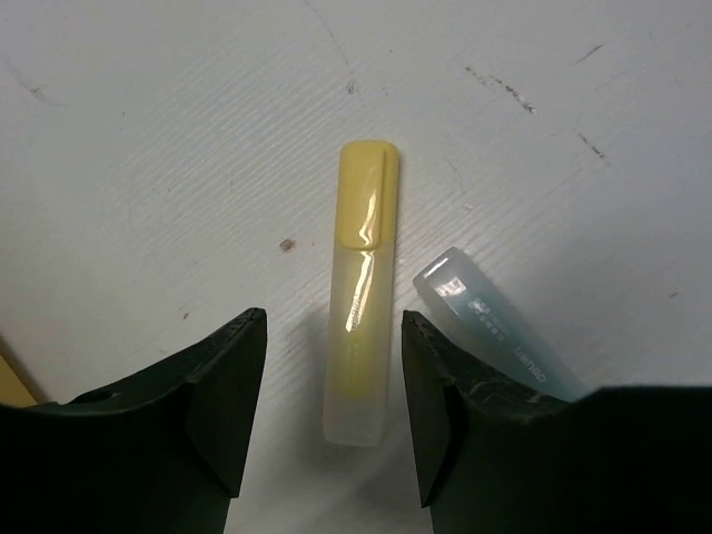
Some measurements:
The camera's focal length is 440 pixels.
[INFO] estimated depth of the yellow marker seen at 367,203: 6 inches
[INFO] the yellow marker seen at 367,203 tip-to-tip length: 5 inches
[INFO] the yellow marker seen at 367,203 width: 1 inch
